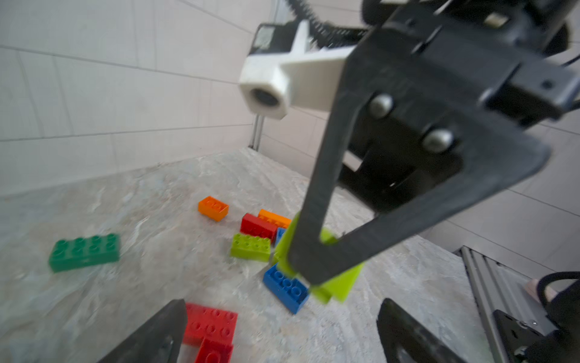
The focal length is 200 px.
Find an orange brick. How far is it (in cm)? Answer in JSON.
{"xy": [210, 207], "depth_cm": 37.1}
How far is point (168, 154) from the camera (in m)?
0.53
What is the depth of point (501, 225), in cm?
47.5
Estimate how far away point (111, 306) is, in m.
0.22
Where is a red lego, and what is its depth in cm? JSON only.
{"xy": [256, 227], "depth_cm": 35.1}
